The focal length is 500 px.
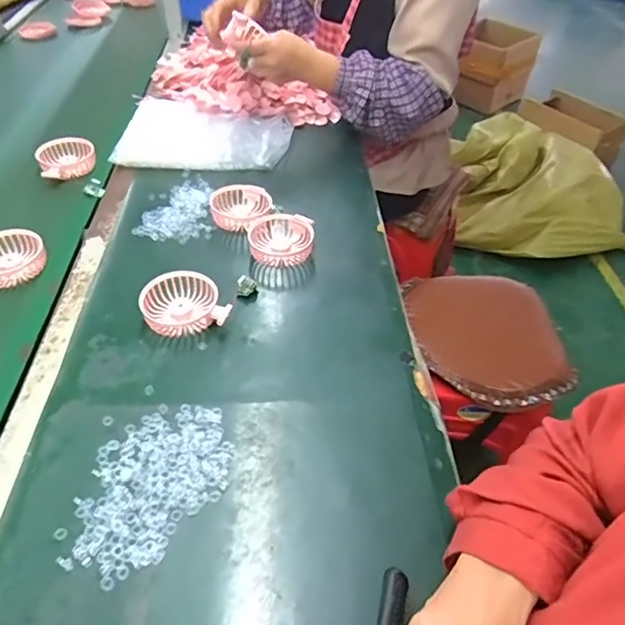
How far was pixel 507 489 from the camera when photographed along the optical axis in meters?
0.354

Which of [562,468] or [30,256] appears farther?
[30,256]

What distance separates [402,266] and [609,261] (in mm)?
944

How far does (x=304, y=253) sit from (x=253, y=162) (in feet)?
0.831

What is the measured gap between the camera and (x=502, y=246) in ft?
5.677

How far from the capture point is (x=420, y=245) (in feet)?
3.890

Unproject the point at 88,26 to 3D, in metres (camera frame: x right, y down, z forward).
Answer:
(-0.570, -0.728, 1.262)

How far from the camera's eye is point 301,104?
3.209 feet

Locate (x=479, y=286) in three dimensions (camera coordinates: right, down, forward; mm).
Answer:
(337, -51, 998)

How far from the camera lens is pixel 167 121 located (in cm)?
85.4

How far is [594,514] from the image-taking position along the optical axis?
1.094ft

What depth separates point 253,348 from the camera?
57.2cm

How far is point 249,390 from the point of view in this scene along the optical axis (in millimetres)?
532

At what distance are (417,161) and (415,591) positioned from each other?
0.884m

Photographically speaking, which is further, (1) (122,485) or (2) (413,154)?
(2) (413,154)

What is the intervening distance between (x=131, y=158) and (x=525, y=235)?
135.6 cm

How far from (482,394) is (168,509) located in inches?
22.37

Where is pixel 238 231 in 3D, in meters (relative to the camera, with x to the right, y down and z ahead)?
(-0.106, -0.118, 0.716)

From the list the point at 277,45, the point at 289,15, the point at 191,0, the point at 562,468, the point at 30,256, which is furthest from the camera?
the point at 191,0

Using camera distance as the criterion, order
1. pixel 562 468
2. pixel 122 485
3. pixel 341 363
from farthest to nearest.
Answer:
pixel 341 363 → pixel 122 485 → pixel 562 468

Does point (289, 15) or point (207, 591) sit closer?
point (207, 591)

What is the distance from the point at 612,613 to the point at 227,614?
270 millimetres

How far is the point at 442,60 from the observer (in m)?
0.845
